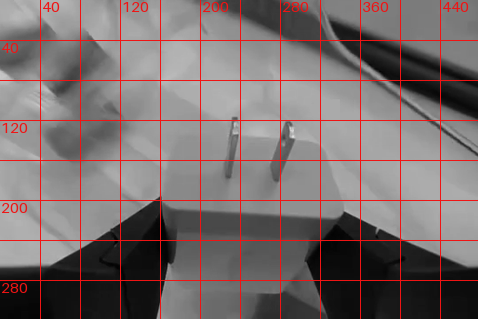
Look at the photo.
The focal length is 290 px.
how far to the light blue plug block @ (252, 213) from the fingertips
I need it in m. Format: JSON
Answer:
{"value_m": 0.034}
